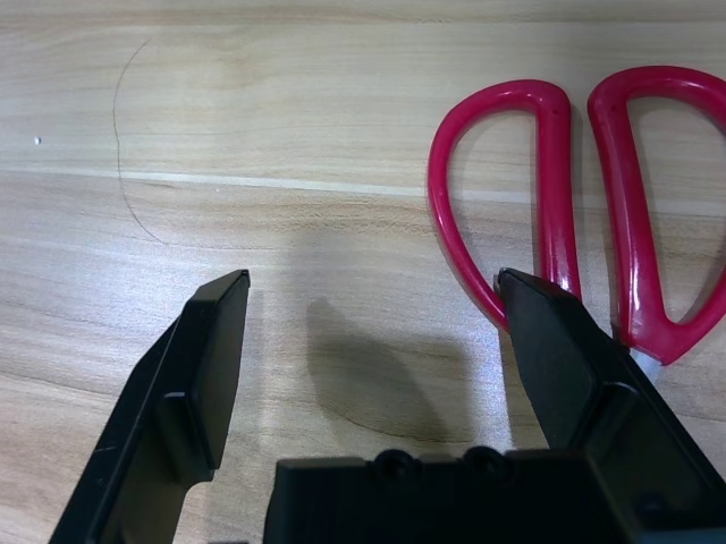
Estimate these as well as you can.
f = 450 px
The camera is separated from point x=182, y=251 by 17.6 centimetres.
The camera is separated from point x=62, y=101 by 20.8 centimetres.
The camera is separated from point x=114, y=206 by 18.8 centimetres.
